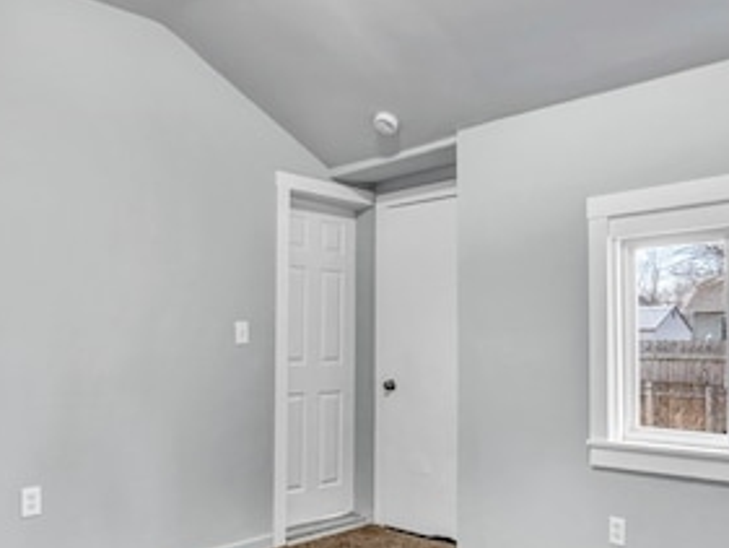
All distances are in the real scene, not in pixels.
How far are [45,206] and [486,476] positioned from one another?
2.23 meters

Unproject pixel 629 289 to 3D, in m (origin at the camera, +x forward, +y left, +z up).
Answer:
(2.94, -1.09, -0.07)

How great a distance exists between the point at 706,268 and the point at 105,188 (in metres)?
2.53

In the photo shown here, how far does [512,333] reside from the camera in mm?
3226

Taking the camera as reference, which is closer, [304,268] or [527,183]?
[527,183]

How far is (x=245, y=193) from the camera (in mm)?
3825

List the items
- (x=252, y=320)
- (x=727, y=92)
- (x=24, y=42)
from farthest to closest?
(x=252, y=320)
(x=24, y=42)
(x=727, y=92)

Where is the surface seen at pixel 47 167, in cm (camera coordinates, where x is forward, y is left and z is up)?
(313, 129, 42)

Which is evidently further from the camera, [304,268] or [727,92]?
[304,268]

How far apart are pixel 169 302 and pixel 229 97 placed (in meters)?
1.09

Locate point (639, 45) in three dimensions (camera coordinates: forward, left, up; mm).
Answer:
(2706, -1013, 823)

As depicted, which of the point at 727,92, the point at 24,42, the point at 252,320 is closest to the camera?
the point at 727,92

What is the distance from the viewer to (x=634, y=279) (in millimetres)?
2939

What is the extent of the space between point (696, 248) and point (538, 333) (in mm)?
729

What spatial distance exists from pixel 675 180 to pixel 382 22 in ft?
4.33

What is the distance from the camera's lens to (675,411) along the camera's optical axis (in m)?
2.79

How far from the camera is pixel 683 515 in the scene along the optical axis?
2600mm

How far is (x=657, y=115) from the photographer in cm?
282

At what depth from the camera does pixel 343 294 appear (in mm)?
4377

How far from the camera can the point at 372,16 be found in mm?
3049

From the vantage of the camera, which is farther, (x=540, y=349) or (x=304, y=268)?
(x=304, y=268)

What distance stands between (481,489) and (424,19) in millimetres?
2040

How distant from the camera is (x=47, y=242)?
3.10 m
